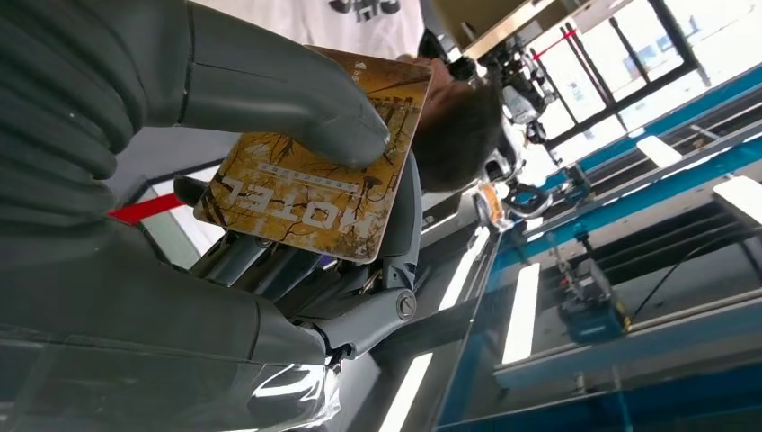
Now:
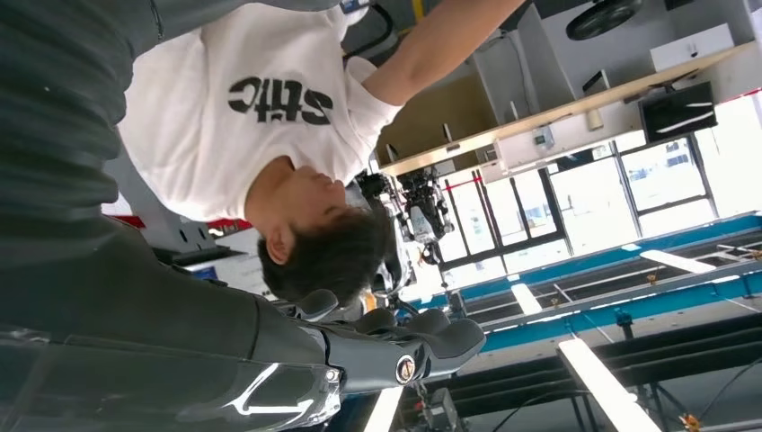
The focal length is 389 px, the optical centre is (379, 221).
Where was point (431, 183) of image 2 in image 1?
[518, 55]
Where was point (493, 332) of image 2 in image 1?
[622, 198]
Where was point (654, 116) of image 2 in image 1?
out of view
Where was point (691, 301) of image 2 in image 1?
out of view
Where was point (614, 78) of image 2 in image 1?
out of view
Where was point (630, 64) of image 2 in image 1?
out of view
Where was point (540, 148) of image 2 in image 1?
out of view
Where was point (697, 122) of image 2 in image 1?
out of view
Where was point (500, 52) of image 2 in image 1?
out of view
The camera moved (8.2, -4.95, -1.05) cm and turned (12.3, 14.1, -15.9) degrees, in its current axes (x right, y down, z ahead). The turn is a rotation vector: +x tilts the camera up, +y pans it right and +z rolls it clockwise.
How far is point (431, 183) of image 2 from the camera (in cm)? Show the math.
In image 1: (518, 55)
Lens distortion: small
With the camera's turn undone = (518, 55) rotated by (-12.3, -14.1, 15.9) degrees = (437, 179)
Disparity in x = 437 - 431 = 6 px, too small to triangulate
Depth ≈ 460.5 cm
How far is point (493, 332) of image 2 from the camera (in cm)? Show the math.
In image 1: (622, 198)
Lens distortion: small
With the camera's turn undone = (622, 198) rotated by (-12.3, -14.1, 15.9) degrees = (496, 329)
Disparity in x = 496 - 493 = 3 px, too small to triangulate
Depth ≈ 457.6 cm
